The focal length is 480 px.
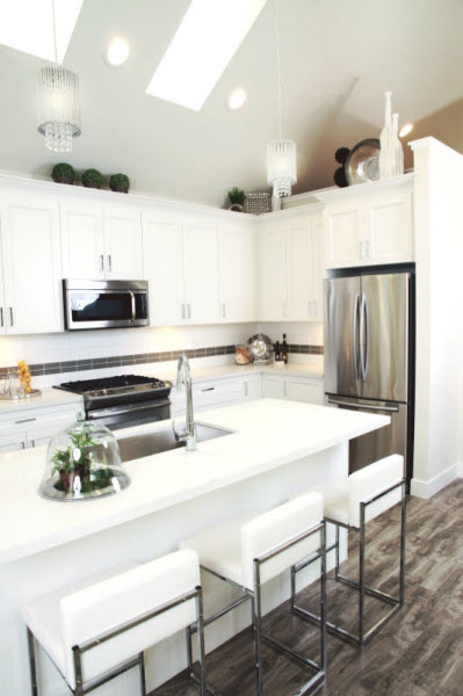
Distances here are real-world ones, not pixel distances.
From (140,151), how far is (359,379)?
2706 mm

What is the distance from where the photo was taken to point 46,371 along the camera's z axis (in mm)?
4121

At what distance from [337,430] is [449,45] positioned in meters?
3.64

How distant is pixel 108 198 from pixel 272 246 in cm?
186

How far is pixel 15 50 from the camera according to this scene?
125 inches

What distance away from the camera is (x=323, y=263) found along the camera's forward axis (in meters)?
4.70

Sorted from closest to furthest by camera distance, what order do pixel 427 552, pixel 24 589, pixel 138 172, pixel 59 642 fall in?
1. pixel 59 642
2. pixel 24 589
3. pixel 427 552
4. pixel 138 172

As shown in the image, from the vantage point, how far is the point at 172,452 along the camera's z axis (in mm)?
2111

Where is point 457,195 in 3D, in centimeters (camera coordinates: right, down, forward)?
(182, -123, 389)

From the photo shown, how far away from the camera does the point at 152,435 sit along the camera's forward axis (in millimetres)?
2510

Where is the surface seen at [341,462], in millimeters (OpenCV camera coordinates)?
(639, 663, 2811)

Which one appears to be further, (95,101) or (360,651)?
(95,101)

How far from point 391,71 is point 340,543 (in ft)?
12.7

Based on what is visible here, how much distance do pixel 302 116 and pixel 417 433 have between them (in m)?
3.06

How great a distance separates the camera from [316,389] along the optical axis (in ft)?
14.8

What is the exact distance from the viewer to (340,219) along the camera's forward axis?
4.16 m

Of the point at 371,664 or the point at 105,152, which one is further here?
the point at 105,152

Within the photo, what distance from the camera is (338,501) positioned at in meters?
2.26

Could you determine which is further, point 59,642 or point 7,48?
point 7,48

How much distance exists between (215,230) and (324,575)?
148 inches

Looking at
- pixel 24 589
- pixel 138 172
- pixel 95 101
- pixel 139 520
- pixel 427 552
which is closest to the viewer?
pixel 24 589

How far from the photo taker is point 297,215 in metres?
4.91

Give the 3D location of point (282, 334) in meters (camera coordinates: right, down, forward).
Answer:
(0.59, -0.15, 5.56)
